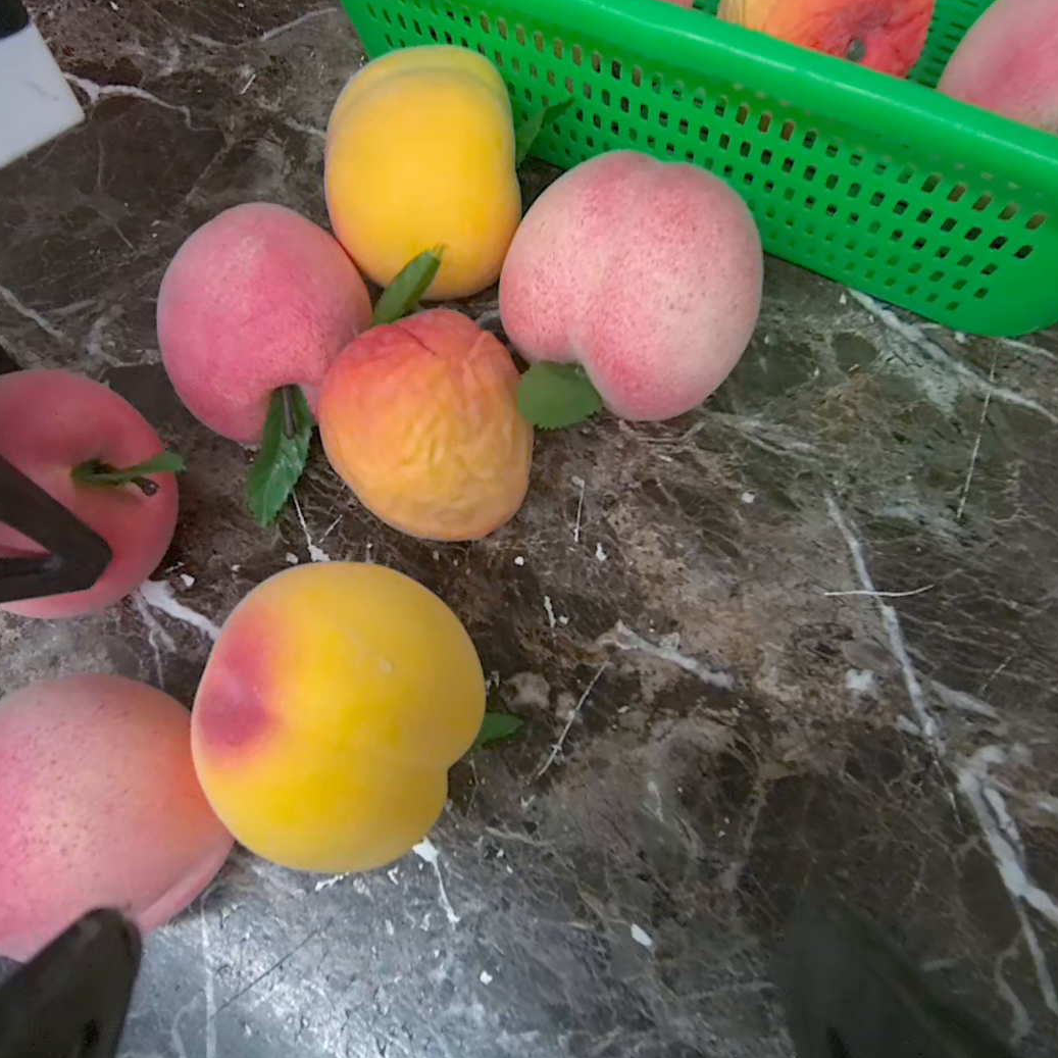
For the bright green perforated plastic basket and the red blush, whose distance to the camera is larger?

bright green perforated plastic basket

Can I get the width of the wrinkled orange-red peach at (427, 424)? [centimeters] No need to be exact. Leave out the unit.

6

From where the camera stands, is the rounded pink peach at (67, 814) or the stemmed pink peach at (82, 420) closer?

rounded pink peach

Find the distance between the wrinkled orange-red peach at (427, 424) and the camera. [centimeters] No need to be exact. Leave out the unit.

20

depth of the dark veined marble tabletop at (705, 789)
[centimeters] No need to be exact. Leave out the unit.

22

